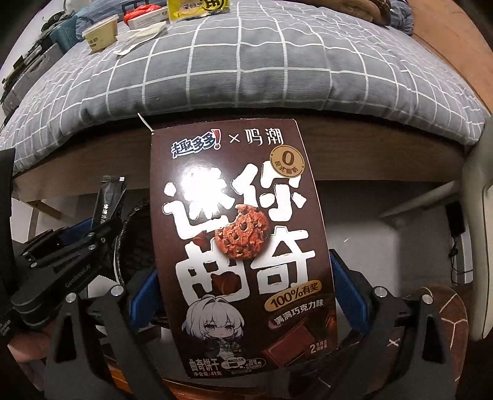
Looking at the picture, what's the actual width of the brown cookie box in inches?
1.1 inches
Find the depth of the grey checked bedcover.
A. 6.3 inches
B. 27.5 inches
C. 13.2 inches
A
